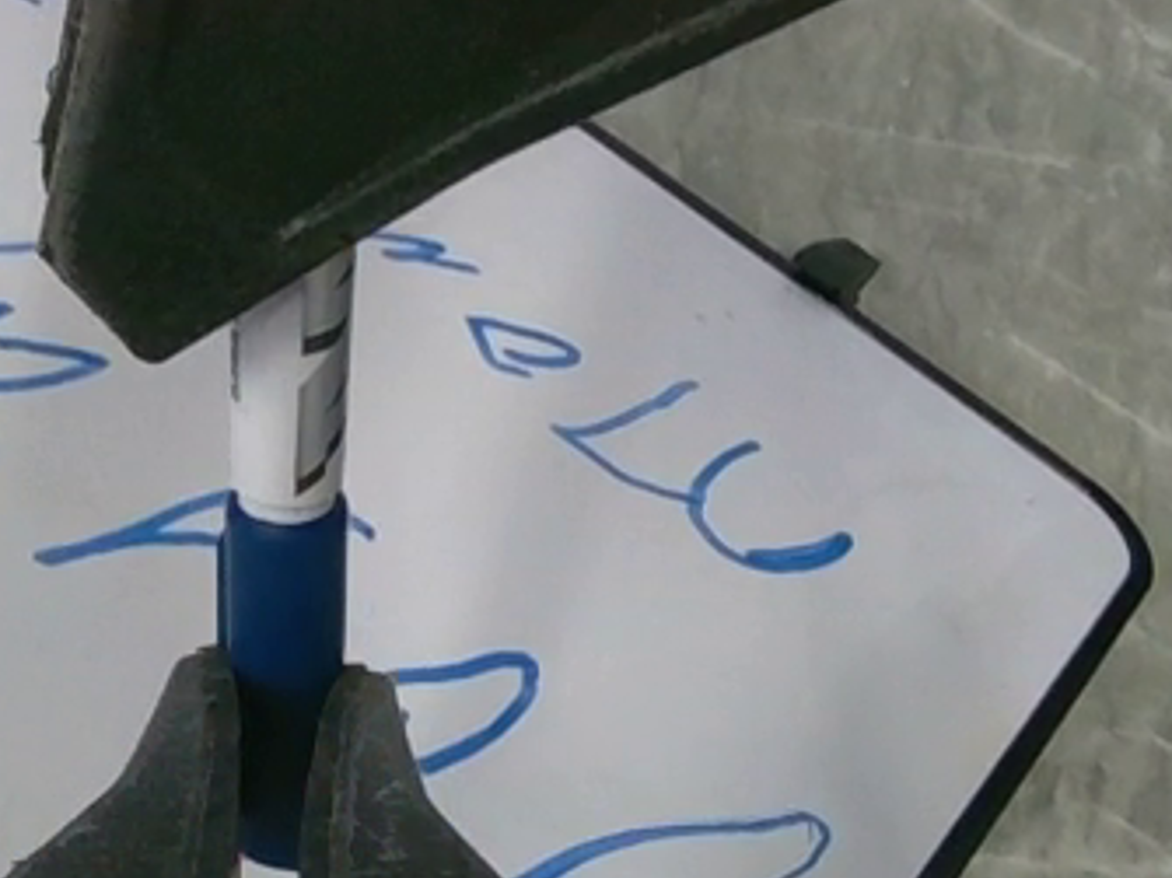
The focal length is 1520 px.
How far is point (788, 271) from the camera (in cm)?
39.7
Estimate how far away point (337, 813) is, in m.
0.104
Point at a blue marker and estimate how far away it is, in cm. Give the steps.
Pixel: (281, 550)
Endpoints: (222, 556), (345, 560)
Size in the image = √((345 - 222)² + (560 - 556)²) = 123 px
True size ≈ 1.1 cm
Distance = focal length · true size / size in the image = 1520 · 1.1 / 123 = 13.6 cm
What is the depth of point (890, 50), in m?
0.451
